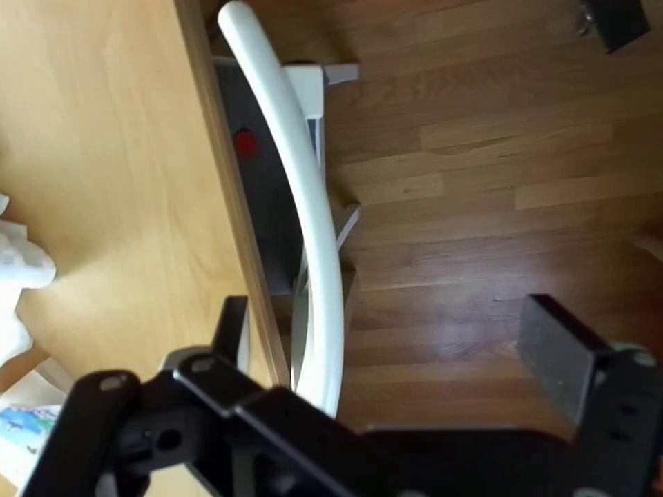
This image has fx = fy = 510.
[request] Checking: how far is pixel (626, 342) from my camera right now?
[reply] Approx. 1265 millimetres
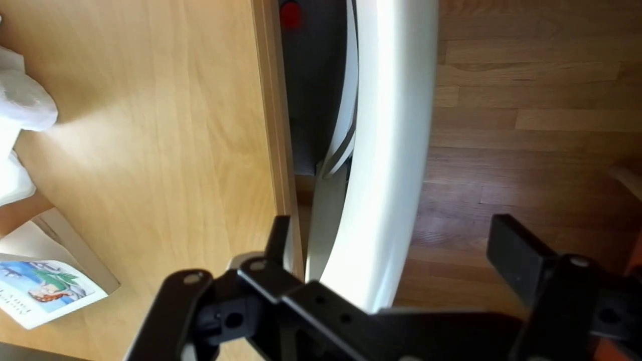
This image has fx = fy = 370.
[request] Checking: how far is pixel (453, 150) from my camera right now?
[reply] Approx. 1039 millimetres
